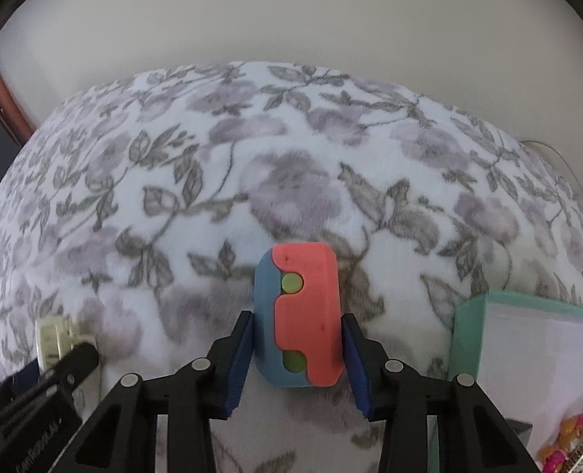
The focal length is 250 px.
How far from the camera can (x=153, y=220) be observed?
0.15 metres

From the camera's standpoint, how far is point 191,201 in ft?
0.52

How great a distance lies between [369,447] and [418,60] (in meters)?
0.36

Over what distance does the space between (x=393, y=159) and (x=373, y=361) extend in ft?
0.48

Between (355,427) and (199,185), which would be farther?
(199,185)

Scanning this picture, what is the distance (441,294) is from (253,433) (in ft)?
0.43

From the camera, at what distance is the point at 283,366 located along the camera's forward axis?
0.320 ft

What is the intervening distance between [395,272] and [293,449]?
11.3 cm

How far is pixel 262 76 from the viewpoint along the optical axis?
0.24m

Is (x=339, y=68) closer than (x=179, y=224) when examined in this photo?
No

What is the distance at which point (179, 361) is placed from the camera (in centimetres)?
11.4

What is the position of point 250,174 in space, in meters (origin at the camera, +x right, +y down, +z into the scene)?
(-0.028, -0.043, 0.166)

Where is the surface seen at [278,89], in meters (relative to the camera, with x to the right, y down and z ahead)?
(-0.013, -0.150, 0.219)

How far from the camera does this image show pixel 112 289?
0.433ft

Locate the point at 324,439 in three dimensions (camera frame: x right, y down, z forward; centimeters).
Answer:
(1.6, 10.3, 9.4)

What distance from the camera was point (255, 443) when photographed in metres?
0.09

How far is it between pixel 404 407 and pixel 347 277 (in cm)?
8.6

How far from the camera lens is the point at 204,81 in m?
0.24

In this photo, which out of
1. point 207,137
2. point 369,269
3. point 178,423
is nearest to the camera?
point 178,423

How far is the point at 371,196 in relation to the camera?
15.4cm

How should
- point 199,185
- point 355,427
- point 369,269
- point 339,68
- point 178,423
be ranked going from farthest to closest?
point 339,68
point 199,185
point 369,269
point 355,427
point 178,423

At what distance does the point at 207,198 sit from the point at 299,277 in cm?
8.8

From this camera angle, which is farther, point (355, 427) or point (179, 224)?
point (179, 224)
